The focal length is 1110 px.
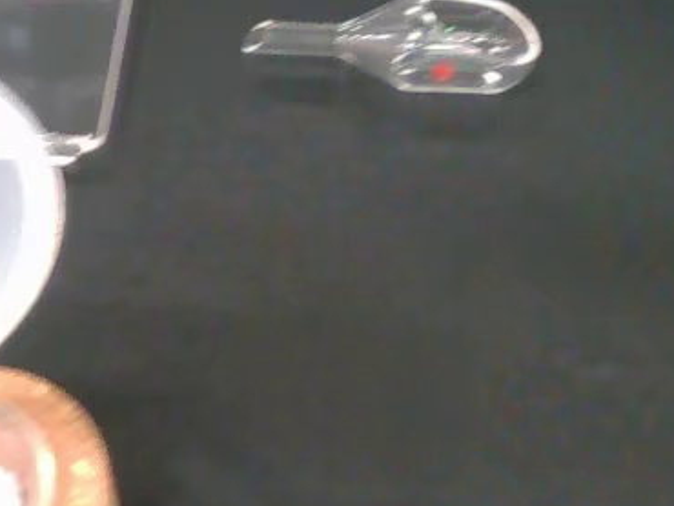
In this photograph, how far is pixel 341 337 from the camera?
1.170 ft

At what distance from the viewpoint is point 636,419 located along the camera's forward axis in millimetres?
347

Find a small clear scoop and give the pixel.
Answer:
(421, 42)

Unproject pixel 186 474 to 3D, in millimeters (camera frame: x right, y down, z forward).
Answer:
(-44, 66, 324)

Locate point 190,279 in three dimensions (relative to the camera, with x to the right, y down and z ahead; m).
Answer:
(-0.049, 0.009, 0.366)

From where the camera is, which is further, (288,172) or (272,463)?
(288,172)

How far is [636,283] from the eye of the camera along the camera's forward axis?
378mm

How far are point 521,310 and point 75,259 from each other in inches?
5.84

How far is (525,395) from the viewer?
34.9cm

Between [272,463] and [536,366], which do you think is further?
[536,366]

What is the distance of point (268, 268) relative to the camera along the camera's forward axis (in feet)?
1.217

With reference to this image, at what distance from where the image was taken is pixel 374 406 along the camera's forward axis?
34.2 cm

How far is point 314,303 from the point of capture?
36.4cm

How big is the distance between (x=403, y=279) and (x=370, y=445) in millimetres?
63

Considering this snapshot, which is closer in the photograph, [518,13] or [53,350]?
[53,350]

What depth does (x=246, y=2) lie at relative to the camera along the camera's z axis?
44.8 centimetres

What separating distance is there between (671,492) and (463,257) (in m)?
0.099

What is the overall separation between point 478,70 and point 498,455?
0.159 metres
